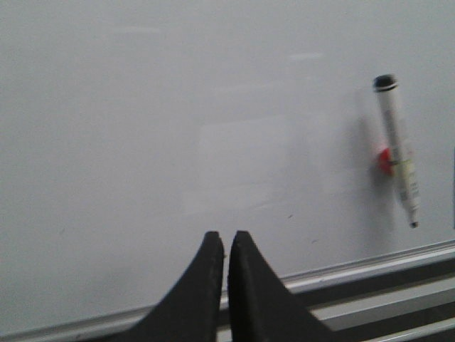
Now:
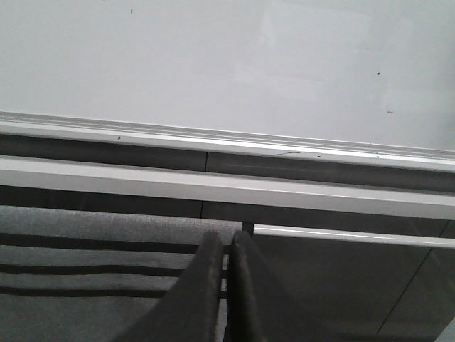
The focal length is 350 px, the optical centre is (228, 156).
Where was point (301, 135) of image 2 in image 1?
hidden
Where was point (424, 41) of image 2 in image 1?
[315, 182]
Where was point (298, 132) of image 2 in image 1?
hidden
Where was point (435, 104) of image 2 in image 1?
[348, 223]
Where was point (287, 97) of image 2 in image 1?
hidden
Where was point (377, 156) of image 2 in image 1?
[320, 279]
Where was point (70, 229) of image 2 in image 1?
out of view
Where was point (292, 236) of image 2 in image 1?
out of view
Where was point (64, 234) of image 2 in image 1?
out of view
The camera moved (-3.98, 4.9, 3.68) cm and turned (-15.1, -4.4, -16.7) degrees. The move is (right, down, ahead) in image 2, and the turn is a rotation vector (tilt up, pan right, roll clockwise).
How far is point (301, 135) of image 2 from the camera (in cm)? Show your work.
Same point in image 1: hidden, so can't triangulate
Depth by eye ≈ 28.6 cm
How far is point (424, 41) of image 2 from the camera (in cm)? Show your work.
Same point in image 1: (315, 182)
Lens distortion: small
With the camera's turn undone = (315, 182) rotated by (15.1, 4.4, 16.7) degrees = (347, 119)
Disparity in y = 119 - 41 = 78 px
Pixels from centre = 119 - 156 = -37 px
Depth = (focal length · move down - pixels from centre · move ahead) / disparity = (350 · 4.9 - (-37) · 3.68) / 78 = (1715 - (-136.16)) / 78 = 1851.16 / 78 = 23.7 cm
